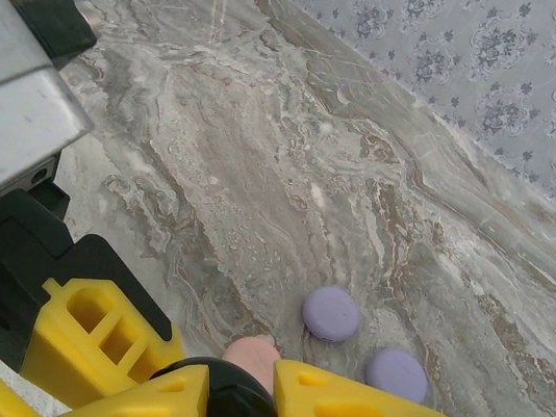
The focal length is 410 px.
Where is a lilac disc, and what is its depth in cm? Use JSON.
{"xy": [331, 315], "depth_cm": 34.9}
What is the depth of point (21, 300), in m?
0.10
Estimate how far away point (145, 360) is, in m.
0.11
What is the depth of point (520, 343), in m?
0.39
